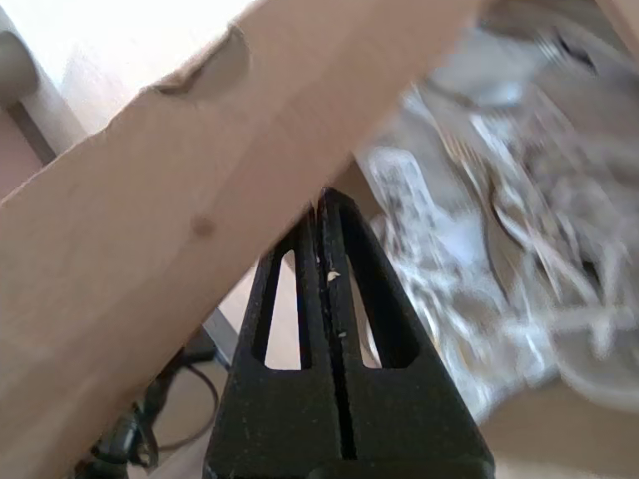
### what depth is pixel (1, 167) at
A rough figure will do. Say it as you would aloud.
one hundred thirty-one centimetres

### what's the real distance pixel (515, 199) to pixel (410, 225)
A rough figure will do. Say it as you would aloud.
eight centimetres

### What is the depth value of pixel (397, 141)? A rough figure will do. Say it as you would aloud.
thirty-nine centimetres

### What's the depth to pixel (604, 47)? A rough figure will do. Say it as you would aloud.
twenty-nine centimetres

